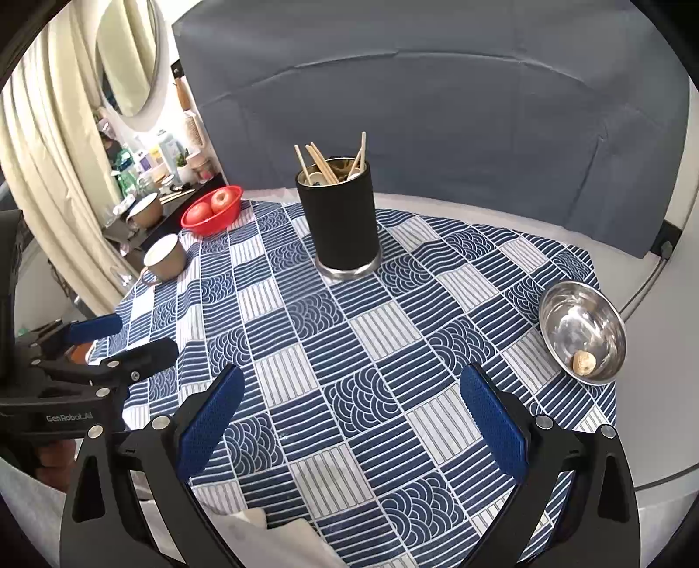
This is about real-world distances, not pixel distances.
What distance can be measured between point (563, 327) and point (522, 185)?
0.895 feet

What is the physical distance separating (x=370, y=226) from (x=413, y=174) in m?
0.205

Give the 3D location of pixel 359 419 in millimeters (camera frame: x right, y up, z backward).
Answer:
(13, -146, -280)

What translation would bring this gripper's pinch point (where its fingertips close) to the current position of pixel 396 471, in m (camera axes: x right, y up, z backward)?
(0.049, -0.155, -0.106)

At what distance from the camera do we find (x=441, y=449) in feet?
0.789

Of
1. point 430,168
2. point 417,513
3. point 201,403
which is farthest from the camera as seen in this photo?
point 430,168

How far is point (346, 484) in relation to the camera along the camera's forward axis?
0.763 feet

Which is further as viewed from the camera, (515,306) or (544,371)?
(515,306)

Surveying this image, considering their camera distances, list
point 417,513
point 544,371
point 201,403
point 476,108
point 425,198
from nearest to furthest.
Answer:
1. point 201,403
2. point 417,513
3. point 544,371
4. point 476,108
5. point 425,198

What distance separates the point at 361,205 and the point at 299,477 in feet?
1.125

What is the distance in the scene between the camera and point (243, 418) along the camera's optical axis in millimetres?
296

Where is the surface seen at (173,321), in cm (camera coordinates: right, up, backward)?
(-32.5, -5.8, -42.2)

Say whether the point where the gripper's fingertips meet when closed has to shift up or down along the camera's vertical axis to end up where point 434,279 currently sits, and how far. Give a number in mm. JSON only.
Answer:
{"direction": "up", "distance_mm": 53}

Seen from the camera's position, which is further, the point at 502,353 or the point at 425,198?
the point at 425,198

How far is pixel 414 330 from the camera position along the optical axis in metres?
0.344

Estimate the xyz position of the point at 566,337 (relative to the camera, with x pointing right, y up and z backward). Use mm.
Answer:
(303, -66, -278)

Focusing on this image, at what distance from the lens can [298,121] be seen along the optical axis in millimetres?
492

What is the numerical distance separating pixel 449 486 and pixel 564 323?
0.266m

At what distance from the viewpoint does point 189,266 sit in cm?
51.9

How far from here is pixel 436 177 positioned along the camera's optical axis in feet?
1.559

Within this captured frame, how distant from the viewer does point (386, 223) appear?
497 mm

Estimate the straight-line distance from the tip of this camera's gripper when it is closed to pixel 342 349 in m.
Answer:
0.217

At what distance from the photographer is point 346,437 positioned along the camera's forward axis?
268mm

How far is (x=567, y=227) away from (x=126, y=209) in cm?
131.8

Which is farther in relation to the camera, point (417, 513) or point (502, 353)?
point (502, 353)

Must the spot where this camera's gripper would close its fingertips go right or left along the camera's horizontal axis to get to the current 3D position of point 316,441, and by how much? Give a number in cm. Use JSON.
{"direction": "left", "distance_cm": 3.7}

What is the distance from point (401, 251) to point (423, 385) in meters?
0.230
